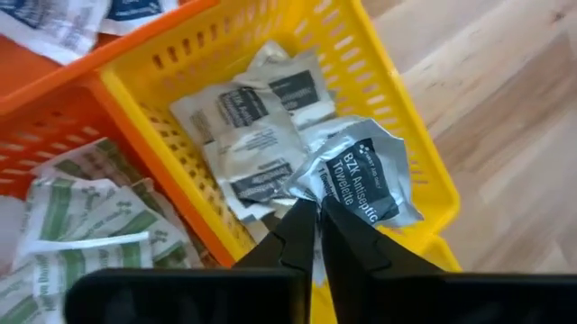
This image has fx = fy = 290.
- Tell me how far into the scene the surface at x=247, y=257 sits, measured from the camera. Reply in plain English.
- Seen from the camera, the surface at x=247, y=257 lies at a depth of 6.3 centimeters.
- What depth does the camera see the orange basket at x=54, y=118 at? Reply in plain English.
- The distance between the lens and the orange basket at x=54, y=118 is 11.0 centimeters.
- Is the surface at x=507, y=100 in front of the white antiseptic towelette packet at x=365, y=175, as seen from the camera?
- Nope.
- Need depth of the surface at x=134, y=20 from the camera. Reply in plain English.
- Measured from the camera, the surface at x=134, y=20 is 15.0 centimeters away.
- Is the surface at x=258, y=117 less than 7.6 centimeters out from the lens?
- Nope.
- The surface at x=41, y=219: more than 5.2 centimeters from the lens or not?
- Yep.
